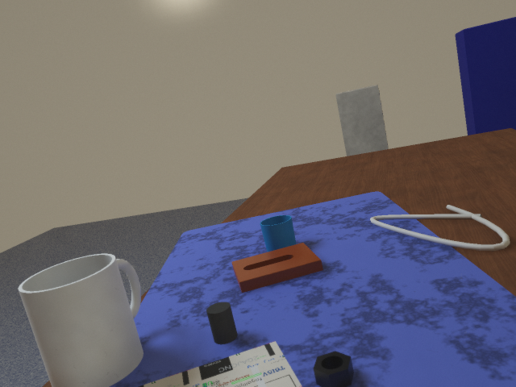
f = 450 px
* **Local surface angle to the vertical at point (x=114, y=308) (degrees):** 0 deg
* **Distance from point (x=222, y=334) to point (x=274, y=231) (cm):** 22.7cm
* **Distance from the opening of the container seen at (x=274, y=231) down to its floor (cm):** 4.0cm
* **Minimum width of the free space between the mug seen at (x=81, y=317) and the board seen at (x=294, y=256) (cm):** 11.1cm
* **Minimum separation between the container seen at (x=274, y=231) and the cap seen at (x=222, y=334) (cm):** 20.3cm
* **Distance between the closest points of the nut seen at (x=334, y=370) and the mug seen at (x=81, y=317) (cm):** 17.4cm
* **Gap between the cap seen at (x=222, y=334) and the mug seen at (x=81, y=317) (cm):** 6.9cm
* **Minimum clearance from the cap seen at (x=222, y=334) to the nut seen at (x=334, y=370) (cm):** 10.4cm
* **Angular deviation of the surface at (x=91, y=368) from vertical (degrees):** 0 deg
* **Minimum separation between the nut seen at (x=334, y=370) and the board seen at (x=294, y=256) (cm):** 18.9cm
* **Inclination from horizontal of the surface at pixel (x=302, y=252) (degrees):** 0 deg
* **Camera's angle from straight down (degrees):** 79 deg
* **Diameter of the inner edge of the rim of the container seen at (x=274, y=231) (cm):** 4.3cm
